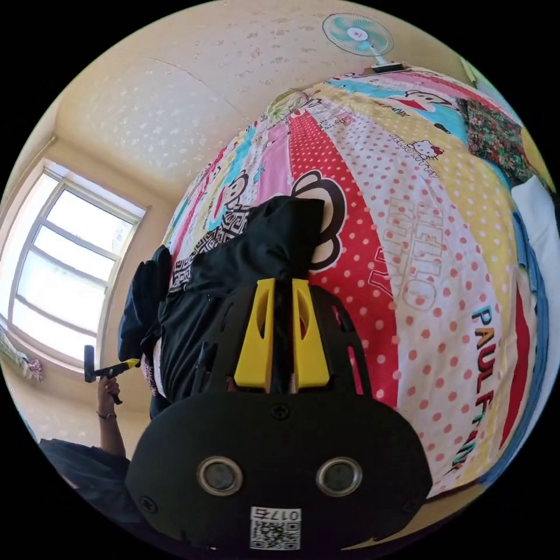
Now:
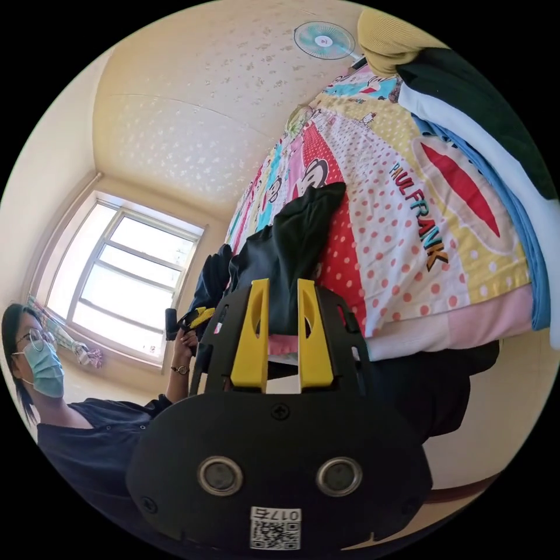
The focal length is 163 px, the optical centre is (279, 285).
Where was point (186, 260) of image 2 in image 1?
[122, 247]
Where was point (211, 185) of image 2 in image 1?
[162, 161]
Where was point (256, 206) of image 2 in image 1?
[208, 204]
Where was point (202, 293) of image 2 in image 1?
[132, 313]
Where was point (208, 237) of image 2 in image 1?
[149, 221]
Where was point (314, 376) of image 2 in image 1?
on the gripper
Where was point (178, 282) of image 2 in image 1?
[112, 275]
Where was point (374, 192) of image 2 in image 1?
[446, 350]
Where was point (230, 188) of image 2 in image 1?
[183, 167]
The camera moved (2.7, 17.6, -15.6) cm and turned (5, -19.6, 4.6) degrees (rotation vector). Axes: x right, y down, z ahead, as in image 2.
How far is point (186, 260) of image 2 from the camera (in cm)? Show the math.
Match in image 1: (122, 247)
Lens distortion: too large to triangulate
Depth by eye ≈ 200.8 cm
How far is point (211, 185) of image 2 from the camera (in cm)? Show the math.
Match in image 1: (162, 161)
Lens distortion: too large to triangulate
Depth by eye ≈ 170.2 cm
